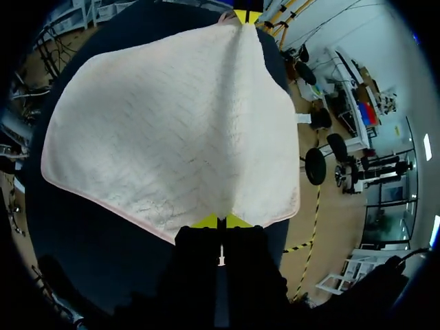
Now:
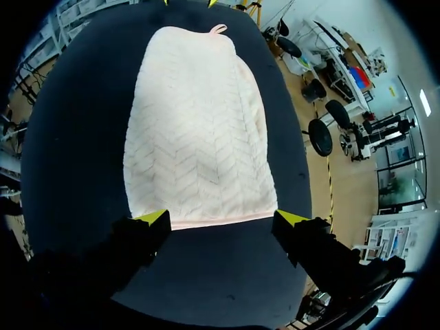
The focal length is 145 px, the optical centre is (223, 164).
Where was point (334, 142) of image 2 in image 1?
[328, 173]
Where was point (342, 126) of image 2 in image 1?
[339, 159]
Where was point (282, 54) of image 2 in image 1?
[297, 79]
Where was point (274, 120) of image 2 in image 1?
hidden
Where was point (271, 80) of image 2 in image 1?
hidden
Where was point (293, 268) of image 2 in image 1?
hidden
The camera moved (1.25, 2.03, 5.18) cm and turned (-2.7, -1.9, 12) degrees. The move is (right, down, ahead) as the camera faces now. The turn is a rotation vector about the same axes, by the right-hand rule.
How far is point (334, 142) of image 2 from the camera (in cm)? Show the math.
Same point in image 1: (328, 173)
Lens distortion: too large to triangulate
Depth ≈ 149.5 cm
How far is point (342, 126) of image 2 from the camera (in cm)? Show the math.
Same point in image 1: (339, 159)
Lens distortion: too large to triangulate
Depth ≈ 81.7 cm
